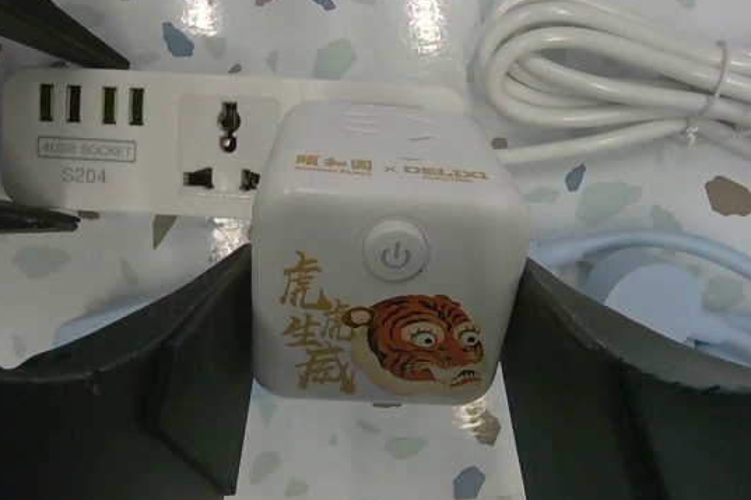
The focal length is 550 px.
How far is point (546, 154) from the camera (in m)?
0.204
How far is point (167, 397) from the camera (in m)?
0.080
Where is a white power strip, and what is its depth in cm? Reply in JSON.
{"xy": [98, 140], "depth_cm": 18.6}
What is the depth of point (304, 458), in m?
0.224
